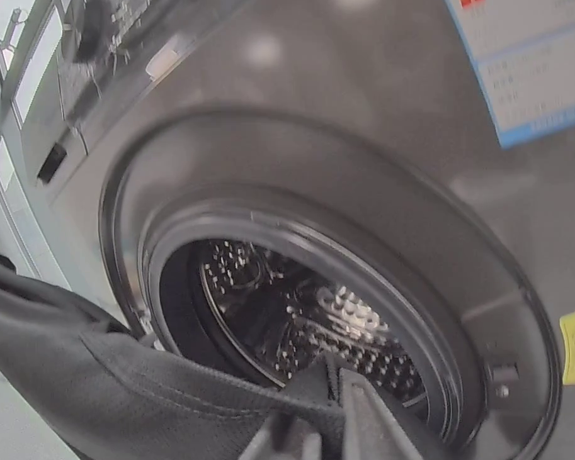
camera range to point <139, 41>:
186 mm
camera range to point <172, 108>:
204 mm
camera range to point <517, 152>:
115 mm
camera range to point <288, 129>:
172 mm
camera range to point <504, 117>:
112 mm
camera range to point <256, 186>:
209 mm
